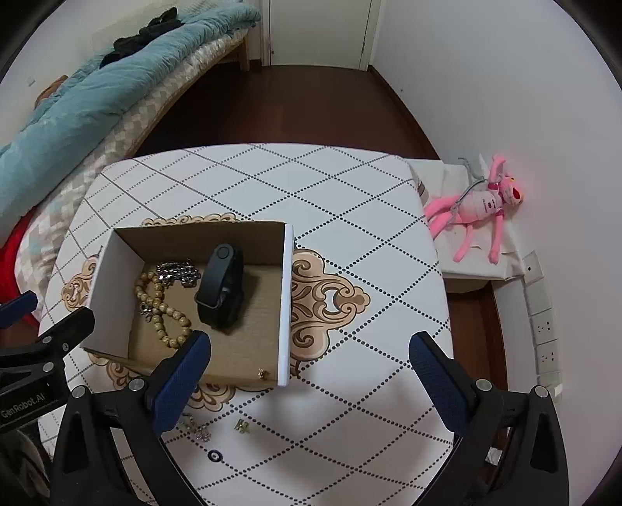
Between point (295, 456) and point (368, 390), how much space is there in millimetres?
91

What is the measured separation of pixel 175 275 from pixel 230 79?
1.88 metres

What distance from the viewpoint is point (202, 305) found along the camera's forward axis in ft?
0.57

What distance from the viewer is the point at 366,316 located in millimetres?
223

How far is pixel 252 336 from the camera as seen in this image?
0.21m

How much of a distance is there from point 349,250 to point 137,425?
23.7 cm

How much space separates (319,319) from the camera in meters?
0.22

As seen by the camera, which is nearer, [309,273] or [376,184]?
[309,273]

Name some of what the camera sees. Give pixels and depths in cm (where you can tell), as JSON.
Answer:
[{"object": "pink plush toy", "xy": [478, 204], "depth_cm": 55.1}, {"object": "teal duvet", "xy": [89, 93]}]

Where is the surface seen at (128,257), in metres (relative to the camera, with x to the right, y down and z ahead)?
(-0.187, -0.008, 0.198)

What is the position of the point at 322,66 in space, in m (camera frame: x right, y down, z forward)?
(0.115, -1.698, 1.542)

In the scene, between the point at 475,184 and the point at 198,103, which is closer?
the point at 475,184

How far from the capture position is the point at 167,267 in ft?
0.73

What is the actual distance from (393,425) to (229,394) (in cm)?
15.2

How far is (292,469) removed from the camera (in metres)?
0.15

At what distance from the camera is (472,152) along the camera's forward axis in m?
0.67

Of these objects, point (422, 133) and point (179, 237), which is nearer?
point (179, 237)

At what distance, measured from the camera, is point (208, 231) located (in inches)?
7.24
